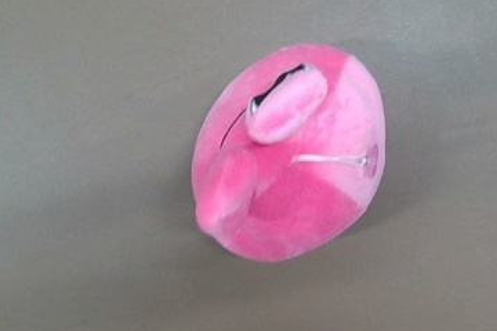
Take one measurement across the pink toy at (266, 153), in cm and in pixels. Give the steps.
Physical span ≈ 15.8 cm
Endpoints: (193, 153), (384, 153)
Span in the image = 384 − 193 = 191 px
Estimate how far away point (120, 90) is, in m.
0.519
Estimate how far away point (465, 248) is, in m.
0.539
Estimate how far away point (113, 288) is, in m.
0.569
